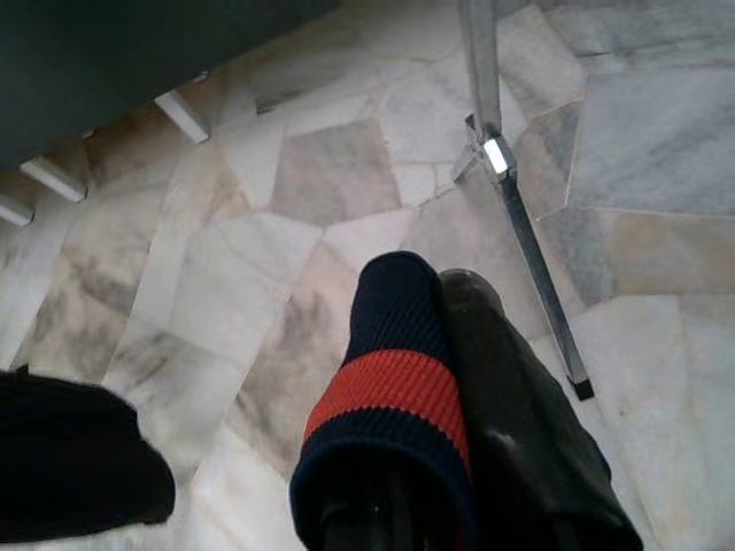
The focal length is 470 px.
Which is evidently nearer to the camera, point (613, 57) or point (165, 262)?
point (613, 57)

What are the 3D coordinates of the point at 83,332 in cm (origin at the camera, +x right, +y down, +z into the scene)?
(-63.2, 13.6, 103.8)

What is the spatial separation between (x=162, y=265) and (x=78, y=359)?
266mm

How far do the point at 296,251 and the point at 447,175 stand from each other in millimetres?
324

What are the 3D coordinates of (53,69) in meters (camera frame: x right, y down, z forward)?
(-0.573, -0.368, 0.853)

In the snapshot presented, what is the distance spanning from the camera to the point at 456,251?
80.3 cm

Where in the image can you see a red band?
[396, 396]

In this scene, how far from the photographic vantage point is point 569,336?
0.603 metres

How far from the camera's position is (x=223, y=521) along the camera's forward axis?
2.474 feet

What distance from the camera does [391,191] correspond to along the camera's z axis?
90.2cm

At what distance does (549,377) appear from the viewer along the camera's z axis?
0.221ft

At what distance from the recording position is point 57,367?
102.0 cm

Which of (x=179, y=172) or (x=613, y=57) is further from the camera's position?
(x=179, y=172)

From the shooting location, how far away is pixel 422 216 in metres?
0.855

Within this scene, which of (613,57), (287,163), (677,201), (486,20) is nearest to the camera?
(486,20)

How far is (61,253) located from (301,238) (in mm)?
693

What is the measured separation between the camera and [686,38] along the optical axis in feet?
2.742

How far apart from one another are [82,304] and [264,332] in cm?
51.3
